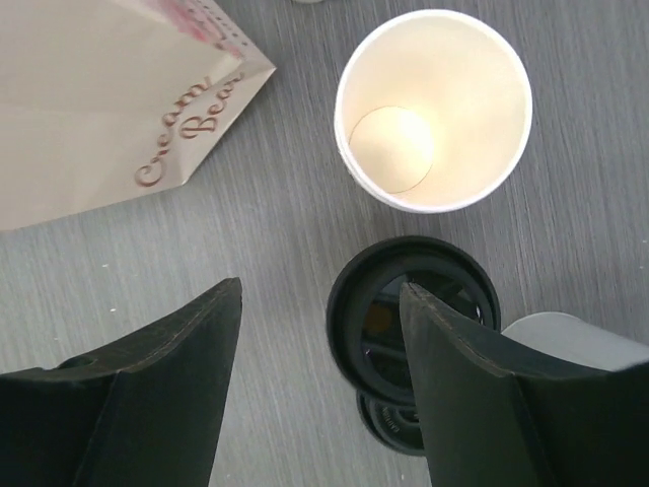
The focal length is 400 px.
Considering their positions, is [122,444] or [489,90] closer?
[122,444]

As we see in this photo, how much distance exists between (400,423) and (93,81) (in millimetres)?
265

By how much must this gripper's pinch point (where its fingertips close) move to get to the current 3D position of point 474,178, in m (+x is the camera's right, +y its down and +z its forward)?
(0.075, -0.050, 0.045)

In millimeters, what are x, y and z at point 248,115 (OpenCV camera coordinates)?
(-58, -95, 296)

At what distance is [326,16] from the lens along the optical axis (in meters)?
0.292

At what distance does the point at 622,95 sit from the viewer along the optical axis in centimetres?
30.2

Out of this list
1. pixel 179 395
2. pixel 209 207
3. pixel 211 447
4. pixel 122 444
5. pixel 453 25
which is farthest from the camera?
pixel 209 207

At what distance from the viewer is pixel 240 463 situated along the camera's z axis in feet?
1.035

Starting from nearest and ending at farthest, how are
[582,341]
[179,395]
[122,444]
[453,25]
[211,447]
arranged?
[122,444], [179,395], [211,447], [453,25], [582,341]

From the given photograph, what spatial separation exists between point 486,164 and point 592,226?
18.0cm

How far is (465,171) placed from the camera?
0.679ft

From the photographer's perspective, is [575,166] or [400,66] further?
[575,166]

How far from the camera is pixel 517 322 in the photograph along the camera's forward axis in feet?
1.024

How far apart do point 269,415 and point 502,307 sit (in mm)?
203

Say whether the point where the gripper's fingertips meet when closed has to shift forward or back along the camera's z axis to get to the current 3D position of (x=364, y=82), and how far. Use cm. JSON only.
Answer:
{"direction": "forward", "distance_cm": 3.3}

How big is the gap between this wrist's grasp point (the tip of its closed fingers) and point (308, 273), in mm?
157

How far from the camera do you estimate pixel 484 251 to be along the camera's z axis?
0.308m

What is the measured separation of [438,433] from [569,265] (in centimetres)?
26.9

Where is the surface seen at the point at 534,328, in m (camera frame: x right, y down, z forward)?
(0.156, 0.063, 0.294)

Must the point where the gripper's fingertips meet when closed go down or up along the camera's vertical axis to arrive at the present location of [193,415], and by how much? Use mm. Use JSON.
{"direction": "down", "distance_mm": 24}

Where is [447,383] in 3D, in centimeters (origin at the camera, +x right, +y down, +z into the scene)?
(2.9, 3.3, 9.3)

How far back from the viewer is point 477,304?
190 mm

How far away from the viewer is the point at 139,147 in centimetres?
21.4

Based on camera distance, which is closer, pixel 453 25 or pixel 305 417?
pixel 453 25

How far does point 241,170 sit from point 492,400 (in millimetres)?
261

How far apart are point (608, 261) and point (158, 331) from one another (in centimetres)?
34.3

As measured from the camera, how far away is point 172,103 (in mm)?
208
